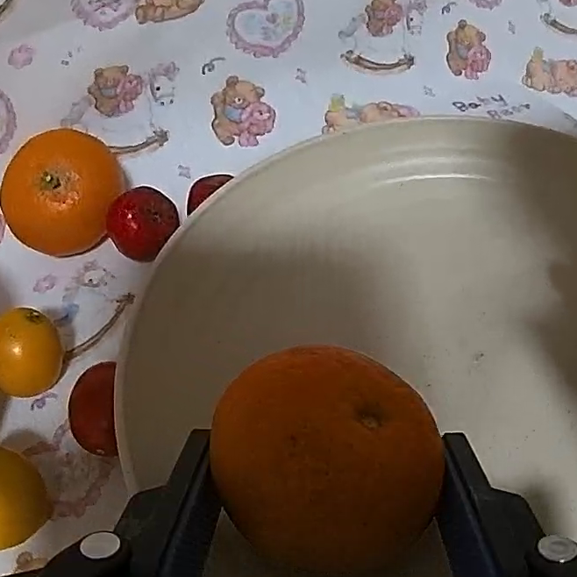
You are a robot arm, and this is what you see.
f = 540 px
1. If this image were projected onto a thin screen and watched from behind the screen, would the small yellow fruit at (0, 505) appear to the left or right of the orange at (326, 449)?
(A) right
(B) left
A
2. If this shot were printed on clear film and looked at from the back, would the small yellow fruit at (0, 505) appear on the right or left of the orange at (326, 449)?
(A) left
(B) right
B
